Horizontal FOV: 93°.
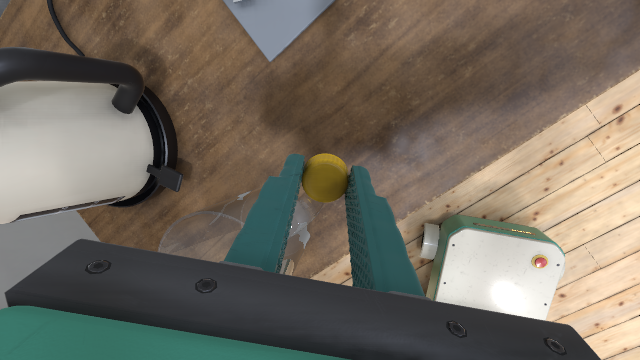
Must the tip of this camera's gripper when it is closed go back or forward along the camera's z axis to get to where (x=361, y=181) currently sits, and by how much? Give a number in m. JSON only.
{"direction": "back", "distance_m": 0.031}

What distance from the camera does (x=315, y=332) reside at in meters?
0.06

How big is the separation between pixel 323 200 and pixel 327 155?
30 millimetres

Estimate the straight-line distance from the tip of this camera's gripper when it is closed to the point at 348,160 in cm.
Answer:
16.4

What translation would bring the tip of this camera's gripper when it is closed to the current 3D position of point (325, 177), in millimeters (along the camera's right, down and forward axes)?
(0, 1, -11)

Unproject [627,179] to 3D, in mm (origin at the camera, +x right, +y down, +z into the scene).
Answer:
(1075, -2, 1074)

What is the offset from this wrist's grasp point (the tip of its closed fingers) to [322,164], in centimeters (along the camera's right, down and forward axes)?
(-0.2, -0.7, -1.5)

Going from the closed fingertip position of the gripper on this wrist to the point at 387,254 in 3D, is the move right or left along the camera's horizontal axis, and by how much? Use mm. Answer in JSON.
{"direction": "right", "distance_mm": 21}

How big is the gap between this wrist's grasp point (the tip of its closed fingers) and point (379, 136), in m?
0.17

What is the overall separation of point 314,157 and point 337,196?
30mm

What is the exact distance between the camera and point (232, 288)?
0.07m

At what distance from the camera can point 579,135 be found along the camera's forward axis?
1.08 metres

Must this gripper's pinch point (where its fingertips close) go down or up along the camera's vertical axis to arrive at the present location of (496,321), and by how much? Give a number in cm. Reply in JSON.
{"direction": "down", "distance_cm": 3.8}

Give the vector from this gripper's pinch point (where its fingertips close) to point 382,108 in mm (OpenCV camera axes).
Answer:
(67, -78, 139)

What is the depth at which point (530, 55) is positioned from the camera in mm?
306

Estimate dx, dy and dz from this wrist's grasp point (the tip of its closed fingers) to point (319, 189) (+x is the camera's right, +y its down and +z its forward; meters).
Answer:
(-0.004, 0.009, -0.008)

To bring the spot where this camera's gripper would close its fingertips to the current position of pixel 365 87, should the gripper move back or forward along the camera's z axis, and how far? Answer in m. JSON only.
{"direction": "forward", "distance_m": 0.139}

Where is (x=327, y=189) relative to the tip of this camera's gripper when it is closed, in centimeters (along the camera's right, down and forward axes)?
(0.1, 0.9, -0.8)

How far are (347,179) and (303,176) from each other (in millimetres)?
28

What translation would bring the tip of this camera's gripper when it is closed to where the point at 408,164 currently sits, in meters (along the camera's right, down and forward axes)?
(0.098, -0.015, 0.145)
